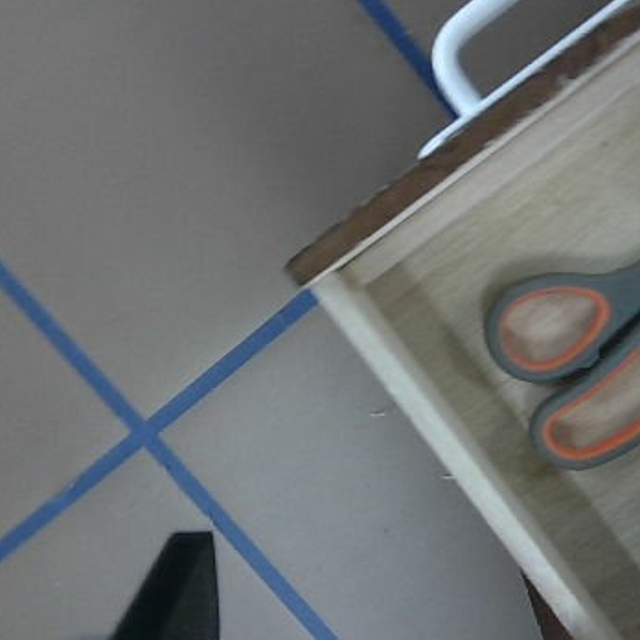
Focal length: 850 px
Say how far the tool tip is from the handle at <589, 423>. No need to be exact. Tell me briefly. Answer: The distance from the fingertips to the handle at <589, 423> is 17 centimetres.
